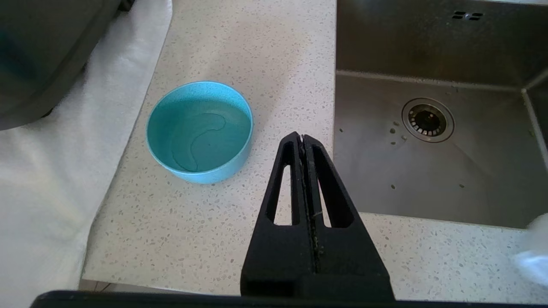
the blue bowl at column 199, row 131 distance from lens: 342 millimeters
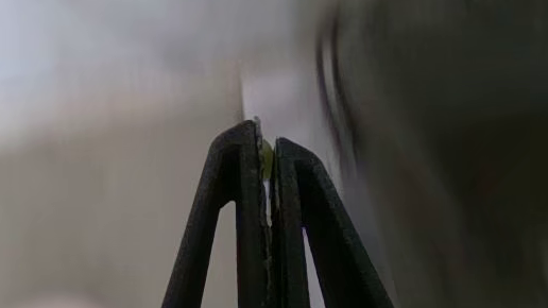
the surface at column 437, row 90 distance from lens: 436 millimeters
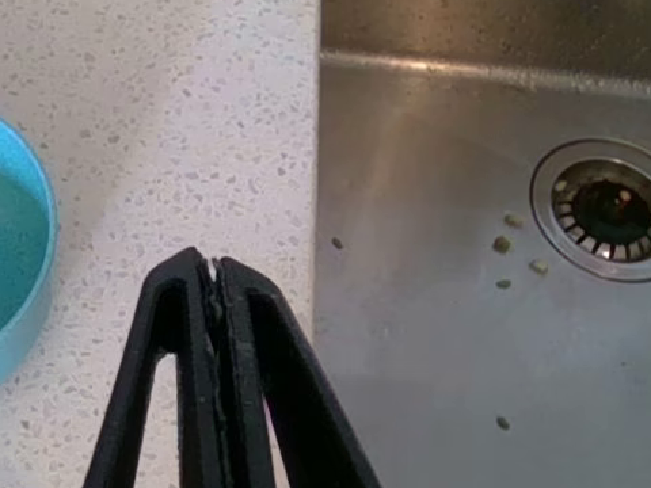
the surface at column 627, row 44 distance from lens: 724 millimeters
